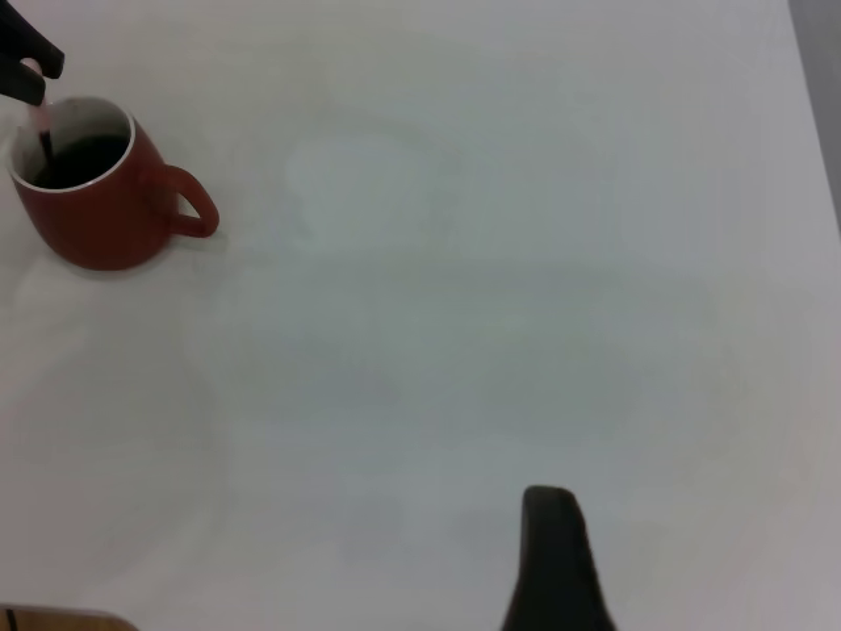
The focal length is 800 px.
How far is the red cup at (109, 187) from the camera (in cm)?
56.7
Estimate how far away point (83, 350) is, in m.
0.541
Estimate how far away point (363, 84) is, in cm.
66.2
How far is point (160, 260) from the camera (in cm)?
57.6
